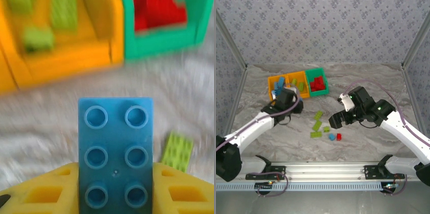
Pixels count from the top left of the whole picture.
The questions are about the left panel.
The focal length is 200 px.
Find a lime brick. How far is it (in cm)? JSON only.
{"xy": [177, 152], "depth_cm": 23.9}
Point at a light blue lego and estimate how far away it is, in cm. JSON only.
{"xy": [116, 151], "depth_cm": 7.9}
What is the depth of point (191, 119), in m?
0.27
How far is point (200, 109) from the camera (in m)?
0.28
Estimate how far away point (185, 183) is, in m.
0.07
